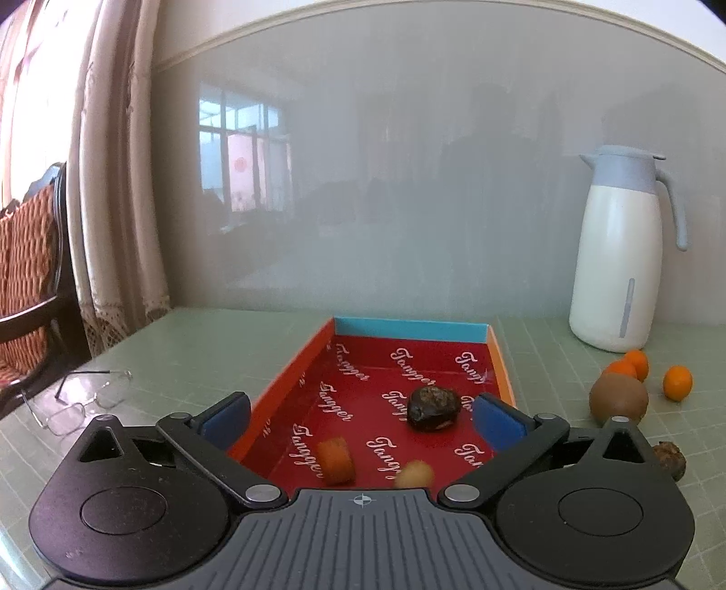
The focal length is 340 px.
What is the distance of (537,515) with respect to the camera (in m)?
0.050

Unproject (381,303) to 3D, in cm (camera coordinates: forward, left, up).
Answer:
(55.9, -3.1, 1.7)

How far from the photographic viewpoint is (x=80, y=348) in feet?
1.873

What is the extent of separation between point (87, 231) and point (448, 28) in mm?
729

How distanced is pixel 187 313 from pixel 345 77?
0.498 meters

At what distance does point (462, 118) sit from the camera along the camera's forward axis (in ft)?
1.417

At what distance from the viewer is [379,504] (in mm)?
59

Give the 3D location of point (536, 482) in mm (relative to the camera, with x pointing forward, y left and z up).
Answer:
(60, -38, -37)

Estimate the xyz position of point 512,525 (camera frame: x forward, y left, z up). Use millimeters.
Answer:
(49, -27, -38)

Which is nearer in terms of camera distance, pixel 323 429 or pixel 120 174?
pixel 323 429

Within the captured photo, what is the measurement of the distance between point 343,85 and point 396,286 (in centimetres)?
34.4

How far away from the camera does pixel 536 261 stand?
0.473 m

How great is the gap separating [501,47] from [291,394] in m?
0.560

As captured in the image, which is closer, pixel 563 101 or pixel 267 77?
pixel 563 101

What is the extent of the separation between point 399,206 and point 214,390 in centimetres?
36.8

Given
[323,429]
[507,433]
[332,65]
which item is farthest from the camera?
[332,65]

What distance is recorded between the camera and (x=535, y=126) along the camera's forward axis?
15.98 inches

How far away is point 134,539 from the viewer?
1.53 inches

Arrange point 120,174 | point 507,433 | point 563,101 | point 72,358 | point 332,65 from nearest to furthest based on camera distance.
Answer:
point 507,433 < point 563,101 < point 332,65 < point 120,174 < point 72,358

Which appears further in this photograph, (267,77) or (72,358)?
(72,358)

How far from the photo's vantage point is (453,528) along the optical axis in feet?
0.165

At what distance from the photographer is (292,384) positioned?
271 millimetres

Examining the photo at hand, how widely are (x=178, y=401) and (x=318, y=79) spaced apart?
1.686 ft
